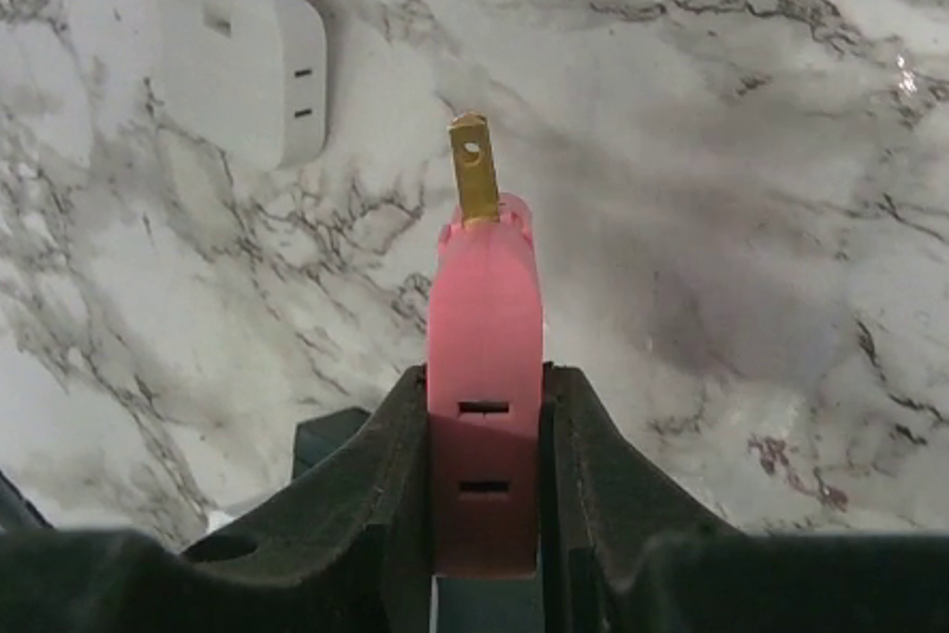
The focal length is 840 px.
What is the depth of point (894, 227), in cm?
17.9
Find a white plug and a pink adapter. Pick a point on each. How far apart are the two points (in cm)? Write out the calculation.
White plug: at (244, 45), depth ≈ 25.0 cm
Pink adapter: at (486, 298), depth ≈ 11.7 cm
Difference across the image ≈ 10.8 cm
Depth difference = 25.0 - 11.7 = 13.3 cm
Distance = √(difference across the image² + depth difference²) = √(10.8² + 13.3²) = 17.1 cm
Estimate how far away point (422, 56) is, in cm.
24.6
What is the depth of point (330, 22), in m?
0.265
